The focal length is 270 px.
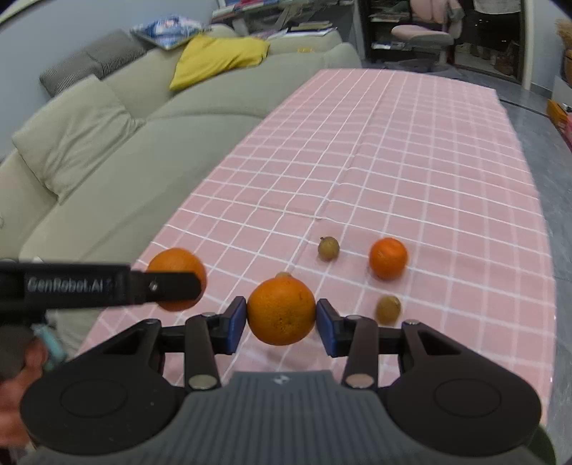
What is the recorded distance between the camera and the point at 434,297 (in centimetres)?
24.9

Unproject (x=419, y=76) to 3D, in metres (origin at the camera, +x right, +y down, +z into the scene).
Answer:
(0.430, -0.517, 0.644)

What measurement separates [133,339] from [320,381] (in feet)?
0.20

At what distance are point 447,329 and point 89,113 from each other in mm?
1108

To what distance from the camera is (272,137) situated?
0.53 m

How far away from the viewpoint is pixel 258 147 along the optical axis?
0.52 meters

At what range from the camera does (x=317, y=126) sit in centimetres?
52.2

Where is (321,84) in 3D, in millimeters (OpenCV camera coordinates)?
(116, -464, 695)

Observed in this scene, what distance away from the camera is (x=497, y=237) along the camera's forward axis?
267mm

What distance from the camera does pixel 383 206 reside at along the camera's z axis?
345 mm

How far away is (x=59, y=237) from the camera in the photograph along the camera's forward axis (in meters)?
0.50

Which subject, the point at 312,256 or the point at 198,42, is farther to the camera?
the point at 198,42

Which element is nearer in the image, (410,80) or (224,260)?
(224,260)

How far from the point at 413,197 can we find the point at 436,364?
1.087ft

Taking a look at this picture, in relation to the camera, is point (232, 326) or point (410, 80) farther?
point (410, 80)

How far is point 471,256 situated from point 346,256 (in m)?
0.16

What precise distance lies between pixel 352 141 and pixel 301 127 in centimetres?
13.2

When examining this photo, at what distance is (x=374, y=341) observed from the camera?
0.260ft

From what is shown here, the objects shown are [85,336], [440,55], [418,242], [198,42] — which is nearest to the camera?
[418,242]

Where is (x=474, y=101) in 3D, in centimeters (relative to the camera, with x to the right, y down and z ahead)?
(51.1, -37.2, 50.2)

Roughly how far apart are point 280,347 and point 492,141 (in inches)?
21.38

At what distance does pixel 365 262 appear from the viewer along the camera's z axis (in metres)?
0.30

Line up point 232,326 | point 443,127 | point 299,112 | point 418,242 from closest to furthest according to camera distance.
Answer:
point 232,326 → point 418,242 → point 443,127 → point 299,112
